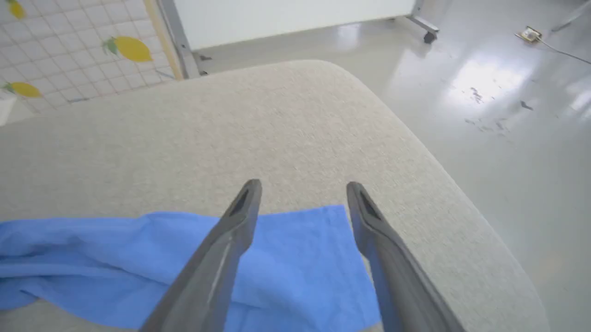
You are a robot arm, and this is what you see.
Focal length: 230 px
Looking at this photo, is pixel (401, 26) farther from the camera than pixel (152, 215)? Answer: yes
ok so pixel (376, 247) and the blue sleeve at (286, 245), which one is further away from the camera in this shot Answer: the blue sleeve at (286, 245)
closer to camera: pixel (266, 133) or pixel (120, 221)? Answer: pixel (120, 221)
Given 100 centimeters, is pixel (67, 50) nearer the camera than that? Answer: yes
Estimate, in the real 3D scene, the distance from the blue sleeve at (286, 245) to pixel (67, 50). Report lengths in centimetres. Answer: 84.6 centimeters
